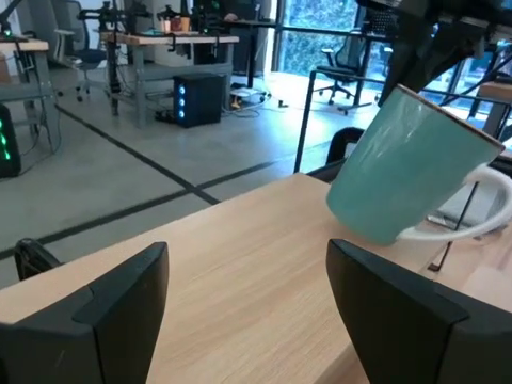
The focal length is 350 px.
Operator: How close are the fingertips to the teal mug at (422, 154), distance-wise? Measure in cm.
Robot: 23.2
